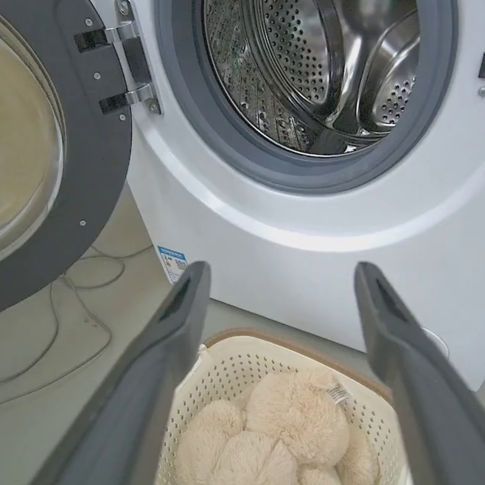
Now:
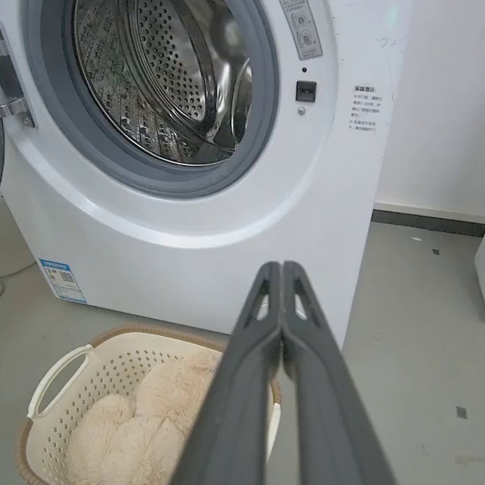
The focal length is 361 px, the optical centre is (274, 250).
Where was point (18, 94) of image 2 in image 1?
[147, 79]
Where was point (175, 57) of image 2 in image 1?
[299, 34]
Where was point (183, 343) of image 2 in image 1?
[298, 356]
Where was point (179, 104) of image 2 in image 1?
[299, 86]
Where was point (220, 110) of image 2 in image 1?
[344, 92]
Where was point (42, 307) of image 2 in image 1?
[156, 291]
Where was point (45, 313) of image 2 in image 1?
[159, 297]
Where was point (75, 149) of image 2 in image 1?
[199, 138]
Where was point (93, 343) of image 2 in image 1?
[207, 343]
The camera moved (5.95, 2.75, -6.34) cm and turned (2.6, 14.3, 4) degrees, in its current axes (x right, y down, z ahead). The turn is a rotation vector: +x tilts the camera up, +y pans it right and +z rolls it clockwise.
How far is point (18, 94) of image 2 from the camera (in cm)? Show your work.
Match in image 1: (147, 79)
Lens distortion: too large to triangulate
Depth by eye: about 48.9 cm
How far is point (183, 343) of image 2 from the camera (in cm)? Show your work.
Match in image 1: (298, 356)
Lens distortion: small
With the camera's turn undone = (298, 356) rotated by (-2.6, -14.3, -4) degrees = (215, 377)
Parallax in y = 377 - 343 = 34 px
Pixels from centre = 377 - 250 = 127 px
Depth = (focal length * move down - pixels from centre * move ahead) / parallax = (361 * 2.75 - 127 * (-6.34)) / 34 = (992.75 - (-805.18)) / 34 = 1797.93 / 34 = 52.9 cm
